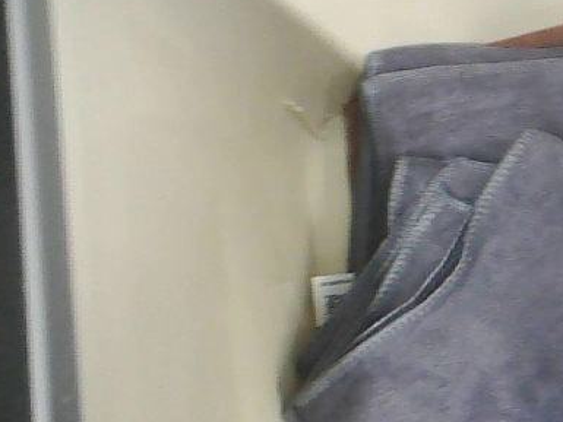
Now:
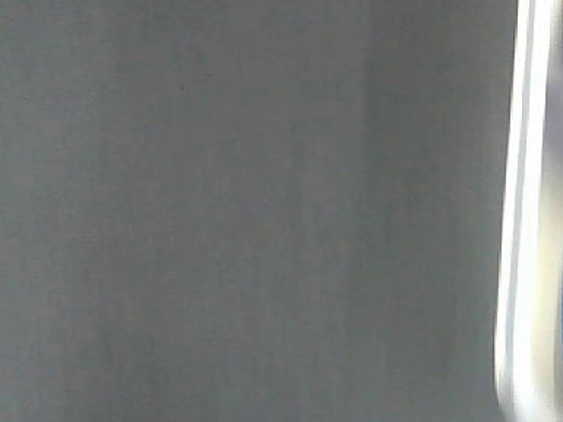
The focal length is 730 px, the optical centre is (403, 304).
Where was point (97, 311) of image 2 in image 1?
out of view
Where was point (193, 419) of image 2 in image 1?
out of view
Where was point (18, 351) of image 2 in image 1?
out of view
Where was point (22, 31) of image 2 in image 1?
out of view
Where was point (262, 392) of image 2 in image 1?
out of view
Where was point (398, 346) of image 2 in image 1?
out of view
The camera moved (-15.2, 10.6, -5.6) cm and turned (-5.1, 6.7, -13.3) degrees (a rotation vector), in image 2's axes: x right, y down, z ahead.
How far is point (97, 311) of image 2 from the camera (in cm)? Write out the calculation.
Same point in image 1: out of view, so can't triangulate
Depth by eye ≈ 42.2 cm
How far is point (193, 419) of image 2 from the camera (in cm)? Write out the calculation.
Same point in image 1: out of view, so can't triangulate
Depth by eye ≈ 41.5 cm
